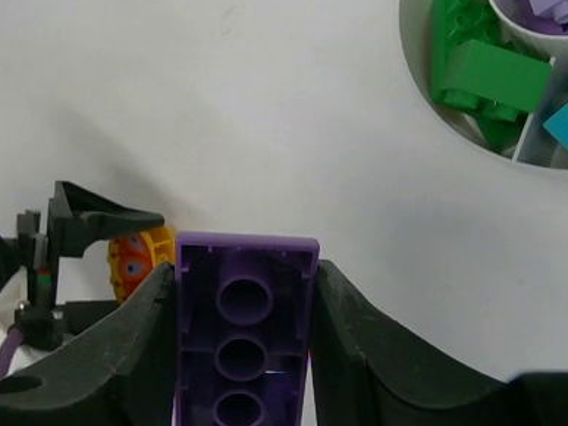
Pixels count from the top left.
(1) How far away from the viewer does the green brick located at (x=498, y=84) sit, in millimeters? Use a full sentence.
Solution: From where the picture was taken, the green brick located at (x=498, y=84) is about 216 millimeters away.
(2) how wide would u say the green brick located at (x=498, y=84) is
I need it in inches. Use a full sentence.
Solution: The green brick located at (x=498, y=84) has a width of 1.5 inches.
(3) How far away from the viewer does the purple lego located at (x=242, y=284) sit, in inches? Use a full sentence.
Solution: In this image, the depth of the purple lego located at (x=242, y=284) is roughly 5.4 inches.
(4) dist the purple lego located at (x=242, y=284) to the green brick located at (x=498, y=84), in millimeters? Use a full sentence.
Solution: Between the purple lego located at (x=242, y=284) and the green brick located at (x=498, y=84), the distance is 138 millimeters.
